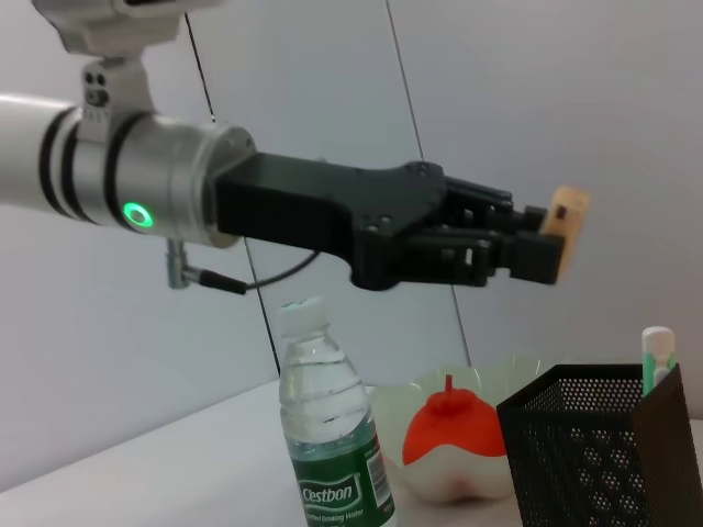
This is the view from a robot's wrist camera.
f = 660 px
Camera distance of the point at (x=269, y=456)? Roughly 69 cm.
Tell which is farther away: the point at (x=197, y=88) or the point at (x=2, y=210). It would be the point at (x=197, y=88).
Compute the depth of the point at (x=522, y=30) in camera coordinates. The point at (x=522, y=30) sits about 56 cm away.
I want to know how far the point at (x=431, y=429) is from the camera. 50 cm or so.
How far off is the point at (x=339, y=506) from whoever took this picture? I'd say 42 cm.
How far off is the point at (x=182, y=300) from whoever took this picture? The camera is 95 cm from the point at (x=182, y=300).
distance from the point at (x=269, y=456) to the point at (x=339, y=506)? Approximately 29 cm.
